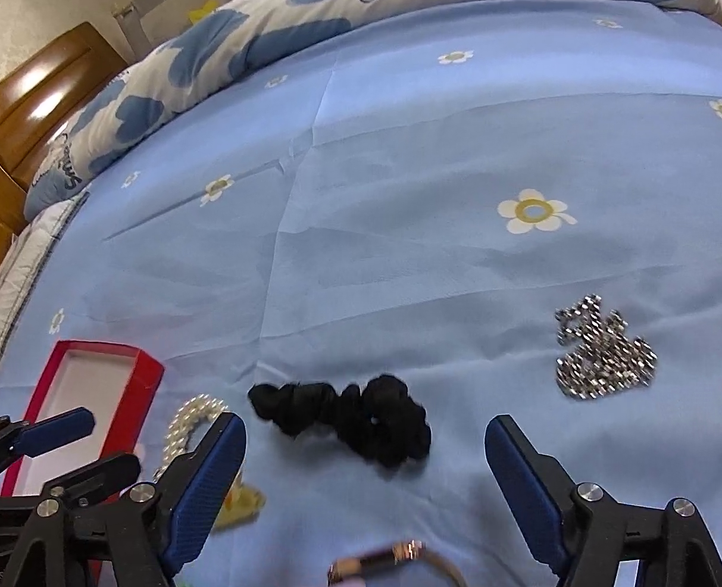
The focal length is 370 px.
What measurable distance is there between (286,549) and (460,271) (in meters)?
0.19

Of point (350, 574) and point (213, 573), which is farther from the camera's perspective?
point (213, 573)

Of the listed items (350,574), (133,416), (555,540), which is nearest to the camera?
(555,540)

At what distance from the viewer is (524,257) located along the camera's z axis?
0.21m

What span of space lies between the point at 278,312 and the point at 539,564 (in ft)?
0.71

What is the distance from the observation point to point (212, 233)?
13.50 inches

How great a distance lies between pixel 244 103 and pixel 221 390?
1.773ft

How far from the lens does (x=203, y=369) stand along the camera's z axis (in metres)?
0.24

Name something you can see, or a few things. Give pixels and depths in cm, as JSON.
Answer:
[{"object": "blue bed sheet", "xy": [415, 178], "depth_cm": 27.8}]

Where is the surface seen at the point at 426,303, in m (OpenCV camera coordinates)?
(0.038, 0.006, 0.211)

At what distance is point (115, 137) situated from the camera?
69.9 centimetres

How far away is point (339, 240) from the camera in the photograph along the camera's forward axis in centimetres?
26.6

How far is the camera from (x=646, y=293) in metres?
0.16

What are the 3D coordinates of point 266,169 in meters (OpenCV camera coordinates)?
(-0.102, -0.136, 0.375)

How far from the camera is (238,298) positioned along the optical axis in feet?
0.89

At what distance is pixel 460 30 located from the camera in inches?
18.57

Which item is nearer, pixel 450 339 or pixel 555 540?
pixel 555 540

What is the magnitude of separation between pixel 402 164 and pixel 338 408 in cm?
21.5
